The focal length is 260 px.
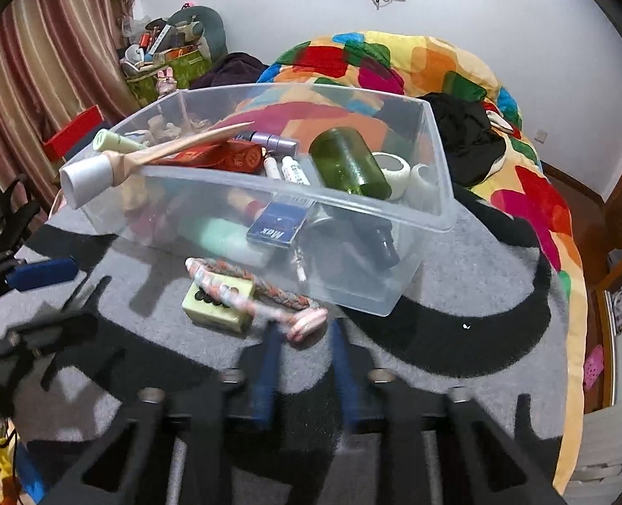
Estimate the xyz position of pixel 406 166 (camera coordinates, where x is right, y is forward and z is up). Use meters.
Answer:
(0.074, 0.185, 0.067)

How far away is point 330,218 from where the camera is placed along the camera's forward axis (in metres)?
0.091

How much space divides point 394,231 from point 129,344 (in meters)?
0.150

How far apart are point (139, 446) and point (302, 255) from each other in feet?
0.311

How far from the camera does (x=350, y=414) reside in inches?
2.57

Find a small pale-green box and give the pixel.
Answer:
[219, 309]

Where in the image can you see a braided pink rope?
(279, 296)

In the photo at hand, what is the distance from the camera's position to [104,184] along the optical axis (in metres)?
0.090

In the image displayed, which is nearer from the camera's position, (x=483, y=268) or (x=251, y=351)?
(x=251, y=351)

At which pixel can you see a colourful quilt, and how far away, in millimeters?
[413, 62], 563 millimeters

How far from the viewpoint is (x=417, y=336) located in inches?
4.93

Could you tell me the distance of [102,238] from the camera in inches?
6.91

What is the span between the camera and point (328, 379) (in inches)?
4.40

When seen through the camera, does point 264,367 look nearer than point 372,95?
Yes

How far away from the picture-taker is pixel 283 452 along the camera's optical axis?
88 mm

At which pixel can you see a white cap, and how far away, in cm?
[96,174], 8.3 cm

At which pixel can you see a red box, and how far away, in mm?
(232,155), 188 mm

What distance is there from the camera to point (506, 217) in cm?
16.7

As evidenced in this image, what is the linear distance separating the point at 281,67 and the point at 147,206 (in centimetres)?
71.7

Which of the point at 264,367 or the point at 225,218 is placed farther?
the point at 225,218

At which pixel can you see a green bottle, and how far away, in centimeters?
(349, 162), 15.5 centimeters

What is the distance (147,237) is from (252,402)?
144mm

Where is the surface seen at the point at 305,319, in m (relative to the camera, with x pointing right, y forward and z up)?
(-0.002, 0.118, -0.031)
